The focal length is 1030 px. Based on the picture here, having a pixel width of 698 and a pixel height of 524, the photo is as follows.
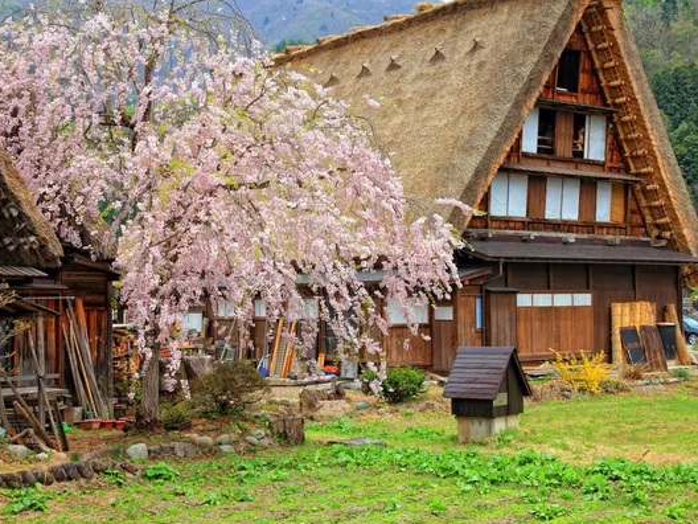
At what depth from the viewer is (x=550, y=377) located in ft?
87.3

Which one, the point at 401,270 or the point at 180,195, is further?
the point at 401,270

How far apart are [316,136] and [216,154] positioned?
1.50 metres

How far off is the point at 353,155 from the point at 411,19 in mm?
19152

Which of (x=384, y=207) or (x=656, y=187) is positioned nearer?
(x=384, y=207)

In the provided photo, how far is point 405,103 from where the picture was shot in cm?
3017

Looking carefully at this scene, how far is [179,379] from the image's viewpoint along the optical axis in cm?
2179

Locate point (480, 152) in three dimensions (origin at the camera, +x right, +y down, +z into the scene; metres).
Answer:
(3.33, -2.76, 25.98)

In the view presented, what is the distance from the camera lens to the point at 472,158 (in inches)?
1022

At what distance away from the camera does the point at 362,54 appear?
113 ft

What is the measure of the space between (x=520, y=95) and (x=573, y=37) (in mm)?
3803

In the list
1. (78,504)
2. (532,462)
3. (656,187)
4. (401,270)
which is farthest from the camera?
(656,187)

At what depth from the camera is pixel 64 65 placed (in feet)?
51.8

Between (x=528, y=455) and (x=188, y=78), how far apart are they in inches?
294

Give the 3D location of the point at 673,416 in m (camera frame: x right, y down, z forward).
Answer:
(6.59, 3.13, 20.78)

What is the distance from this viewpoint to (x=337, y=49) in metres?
36.0

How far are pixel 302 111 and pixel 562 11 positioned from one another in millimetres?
15521

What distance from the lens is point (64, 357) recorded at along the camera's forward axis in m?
19.0

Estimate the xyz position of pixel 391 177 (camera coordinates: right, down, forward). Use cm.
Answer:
(67, -131, 1603)

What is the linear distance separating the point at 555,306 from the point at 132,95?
52.9 feet

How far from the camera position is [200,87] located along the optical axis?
51.3 ft

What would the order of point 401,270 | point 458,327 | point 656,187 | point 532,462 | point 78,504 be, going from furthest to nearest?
point 656,187, point 458,327, point 401,270, point 532,462, point 78,504

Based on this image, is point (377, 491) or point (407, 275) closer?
point (377, 491)
